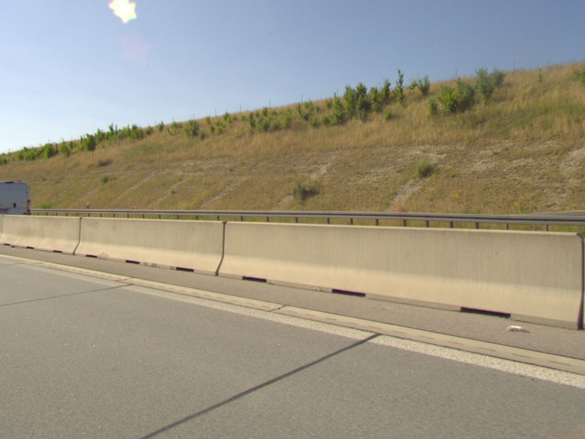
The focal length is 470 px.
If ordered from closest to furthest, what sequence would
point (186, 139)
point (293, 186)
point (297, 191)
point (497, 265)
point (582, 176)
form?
point (497, 265), point (582, 176), point (297, 191), point (293, 186), point (186, 139)

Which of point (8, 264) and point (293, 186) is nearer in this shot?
point (8, 264)

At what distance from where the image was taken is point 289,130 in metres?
47.4

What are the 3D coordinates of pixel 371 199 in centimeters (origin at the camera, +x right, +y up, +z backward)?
(482, 120, -2889)

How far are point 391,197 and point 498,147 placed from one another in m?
7.33

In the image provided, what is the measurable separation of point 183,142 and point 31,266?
5126cm

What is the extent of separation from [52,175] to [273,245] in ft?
257

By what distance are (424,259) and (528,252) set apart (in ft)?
4.27

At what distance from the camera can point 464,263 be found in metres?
6.09

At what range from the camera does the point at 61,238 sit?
1376 cm

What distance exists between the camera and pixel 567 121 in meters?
27.9

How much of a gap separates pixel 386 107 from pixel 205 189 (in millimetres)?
17806

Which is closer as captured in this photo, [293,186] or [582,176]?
[582,176]

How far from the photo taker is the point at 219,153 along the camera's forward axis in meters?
50.6

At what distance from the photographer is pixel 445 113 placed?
35537 mm

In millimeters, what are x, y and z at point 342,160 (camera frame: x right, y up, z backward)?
(3832, 4403, -36286)

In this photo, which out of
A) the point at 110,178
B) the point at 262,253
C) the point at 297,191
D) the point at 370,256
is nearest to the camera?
the point at 370,256

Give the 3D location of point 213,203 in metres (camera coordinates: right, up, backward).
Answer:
(-6.43, 1.27, -38.48)

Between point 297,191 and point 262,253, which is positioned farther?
point 297,191

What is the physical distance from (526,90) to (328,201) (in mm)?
16489

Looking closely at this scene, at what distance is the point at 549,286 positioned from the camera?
5.48 meters

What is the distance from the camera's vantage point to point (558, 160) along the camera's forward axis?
25.1 meters

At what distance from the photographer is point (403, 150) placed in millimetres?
33712
